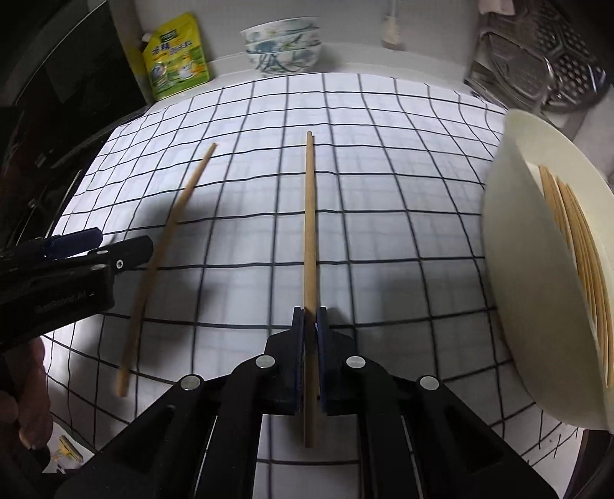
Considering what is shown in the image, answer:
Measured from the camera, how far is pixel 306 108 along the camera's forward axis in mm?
229

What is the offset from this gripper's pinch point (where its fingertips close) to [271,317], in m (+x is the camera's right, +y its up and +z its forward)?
(-0.022, 0.005, 0.001)

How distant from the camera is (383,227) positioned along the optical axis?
0.502ft

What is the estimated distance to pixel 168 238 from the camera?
159 mm

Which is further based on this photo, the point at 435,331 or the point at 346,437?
the point at 435,331

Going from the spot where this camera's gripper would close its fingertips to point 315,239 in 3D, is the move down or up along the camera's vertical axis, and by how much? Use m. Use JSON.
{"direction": "up", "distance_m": 0.051}

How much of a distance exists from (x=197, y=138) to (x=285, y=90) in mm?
127

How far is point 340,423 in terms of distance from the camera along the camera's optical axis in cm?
10.1

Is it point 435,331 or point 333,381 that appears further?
point 435,331

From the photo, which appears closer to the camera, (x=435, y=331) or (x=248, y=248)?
(x=435, y=331)

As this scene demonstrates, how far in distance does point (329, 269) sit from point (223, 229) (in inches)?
3.12

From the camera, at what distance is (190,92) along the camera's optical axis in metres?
0.315

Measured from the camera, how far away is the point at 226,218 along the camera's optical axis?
0.536ft

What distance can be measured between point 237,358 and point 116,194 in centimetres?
23.2

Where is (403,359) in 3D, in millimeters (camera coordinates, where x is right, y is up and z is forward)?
(52, -54, 115)

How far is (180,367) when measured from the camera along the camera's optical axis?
0.383 feet

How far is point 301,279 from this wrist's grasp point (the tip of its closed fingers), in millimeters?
28

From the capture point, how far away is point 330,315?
12.9cm

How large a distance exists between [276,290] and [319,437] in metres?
0.087

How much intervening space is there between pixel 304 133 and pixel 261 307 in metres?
0.170

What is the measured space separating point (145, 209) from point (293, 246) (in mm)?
148

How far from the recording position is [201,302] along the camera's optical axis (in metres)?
0.135

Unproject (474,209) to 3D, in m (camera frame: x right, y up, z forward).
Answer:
(0.139, 0.043, 0.158)

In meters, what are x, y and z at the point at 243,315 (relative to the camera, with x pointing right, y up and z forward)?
(-0.037, -0.031, 0.131)

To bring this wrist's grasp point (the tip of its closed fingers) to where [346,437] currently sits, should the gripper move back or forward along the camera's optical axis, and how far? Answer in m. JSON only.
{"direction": "back", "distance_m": 0.033}

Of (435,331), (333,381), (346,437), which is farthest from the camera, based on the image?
(435,331)

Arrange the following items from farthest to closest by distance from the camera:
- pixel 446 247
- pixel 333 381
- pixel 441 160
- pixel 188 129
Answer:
pixel 188 129
pixel 441 160
pixel 446 247
pixel 333 381
